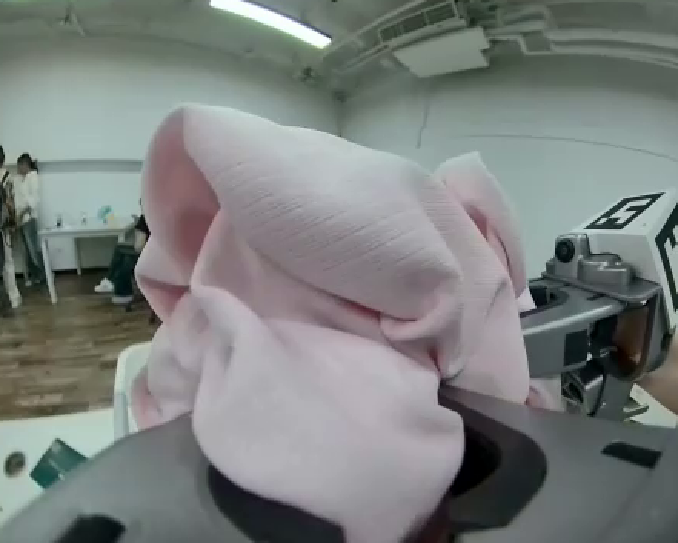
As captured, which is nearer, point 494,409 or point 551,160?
point 494,409

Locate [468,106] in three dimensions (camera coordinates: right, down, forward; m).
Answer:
(1.367, -1.839, 1.986)

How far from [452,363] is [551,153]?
2.467m

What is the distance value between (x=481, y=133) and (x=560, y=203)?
1.090 metres

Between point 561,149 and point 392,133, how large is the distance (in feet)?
6.985

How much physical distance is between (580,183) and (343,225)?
7.806 ft

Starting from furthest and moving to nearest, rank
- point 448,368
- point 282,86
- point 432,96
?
point 282,86
point 432,96
point 448,368

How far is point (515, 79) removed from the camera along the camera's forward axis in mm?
1518

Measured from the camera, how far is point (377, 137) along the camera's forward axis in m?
3.095

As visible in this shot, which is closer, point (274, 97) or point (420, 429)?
point (420, 429)

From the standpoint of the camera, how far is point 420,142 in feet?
8.291

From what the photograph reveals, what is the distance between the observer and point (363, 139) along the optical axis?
10.900 ft

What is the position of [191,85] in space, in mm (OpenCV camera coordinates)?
(-2022, -2418, 2355)

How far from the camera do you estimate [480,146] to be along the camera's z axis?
194.3 centimetres

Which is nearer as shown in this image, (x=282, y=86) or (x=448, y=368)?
(x=448, y=368)

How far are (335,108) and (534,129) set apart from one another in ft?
10.727

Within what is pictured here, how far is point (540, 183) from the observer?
1.514 m

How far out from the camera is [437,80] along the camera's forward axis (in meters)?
2.248

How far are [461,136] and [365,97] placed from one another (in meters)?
2.023

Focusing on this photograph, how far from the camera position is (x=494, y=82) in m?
1.703

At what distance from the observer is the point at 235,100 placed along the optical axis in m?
2.765

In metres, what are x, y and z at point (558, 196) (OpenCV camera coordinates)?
(1.832, -0.654, 1.393)

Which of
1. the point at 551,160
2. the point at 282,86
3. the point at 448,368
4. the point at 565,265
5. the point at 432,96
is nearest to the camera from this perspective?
the point at 448,368
